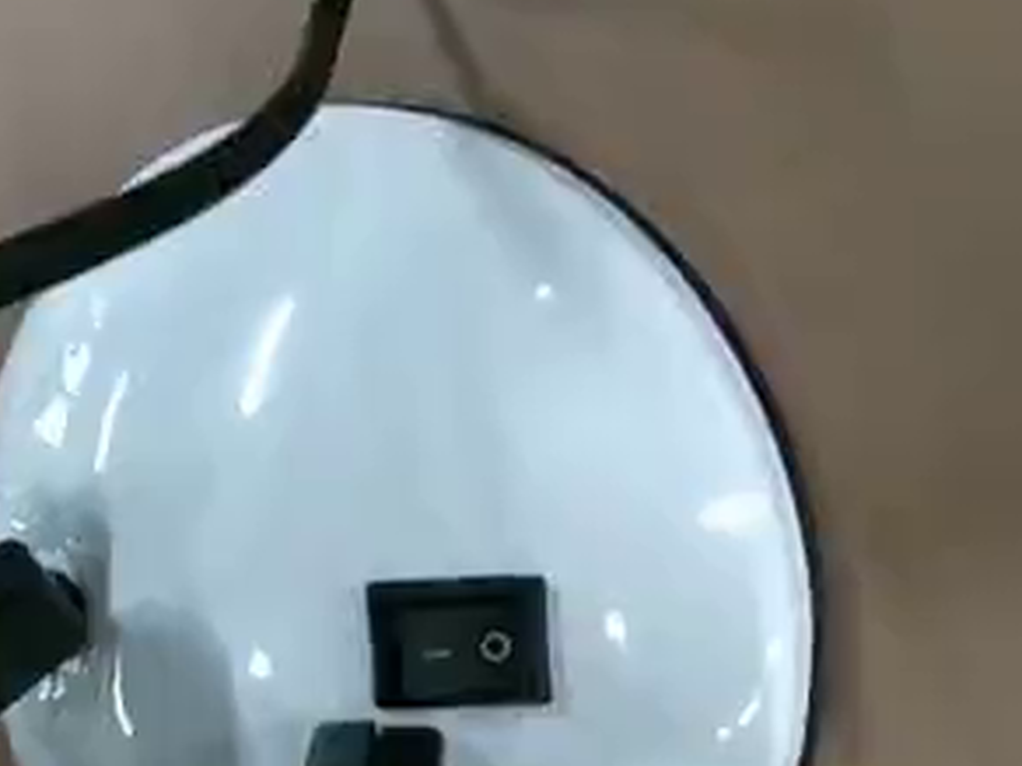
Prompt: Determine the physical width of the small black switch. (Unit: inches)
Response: ~0.7 in

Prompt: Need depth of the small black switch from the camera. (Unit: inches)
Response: ~7.0 in

